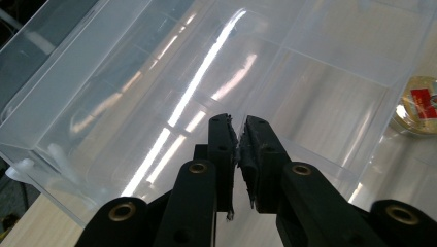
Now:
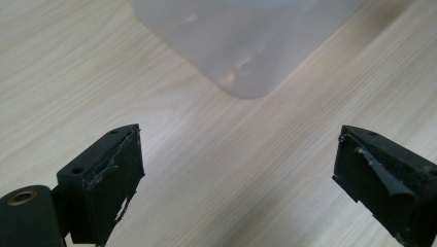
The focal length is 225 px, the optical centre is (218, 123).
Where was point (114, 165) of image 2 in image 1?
on the gripper
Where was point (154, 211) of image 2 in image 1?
out of view
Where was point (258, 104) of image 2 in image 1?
out of view
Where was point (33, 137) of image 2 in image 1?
out of view
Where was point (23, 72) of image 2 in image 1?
out of view
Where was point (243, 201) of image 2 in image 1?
out of view
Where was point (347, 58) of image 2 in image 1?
out of view
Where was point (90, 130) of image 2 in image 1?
out of view
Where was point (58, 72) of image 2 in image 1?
out of view
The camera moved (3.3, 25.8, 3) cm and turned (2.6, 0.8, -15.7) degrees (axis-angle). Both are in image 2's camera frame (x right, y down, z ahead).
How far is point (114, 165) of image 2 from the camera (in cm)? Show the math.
Same point in image 1: it moves with the camera, so can't triangulate
Depth ≈ 7.4 cm
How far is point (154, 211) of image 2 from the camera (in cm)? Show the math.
Same point in image 1: out of view, so can't triangulate
Depth ≈ 15.1 cm
